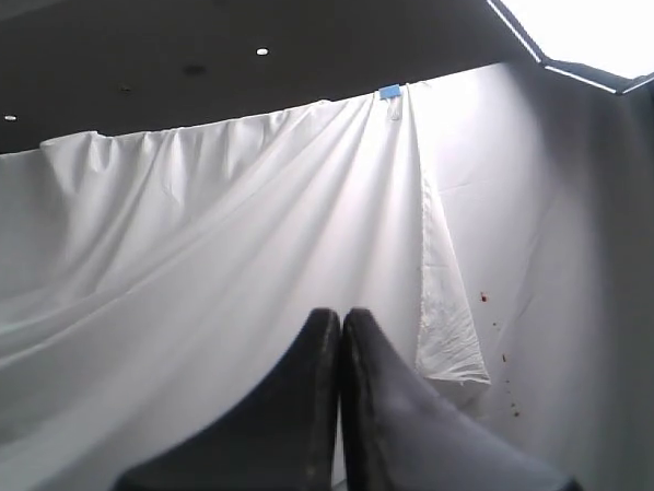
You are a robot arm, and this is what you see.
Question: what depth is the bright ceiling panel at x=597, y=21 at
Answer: 922 millimeters

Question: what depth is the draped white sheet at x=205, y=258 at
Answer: 1295 millimeters

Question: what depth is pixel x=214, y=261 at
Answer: 1289 millimeters

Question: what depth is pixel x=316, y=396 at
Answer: 82 millimeters

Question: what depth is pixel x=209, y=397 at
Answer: 1243 millimeters

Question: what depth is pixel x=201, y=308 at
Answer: 1278 millimeters

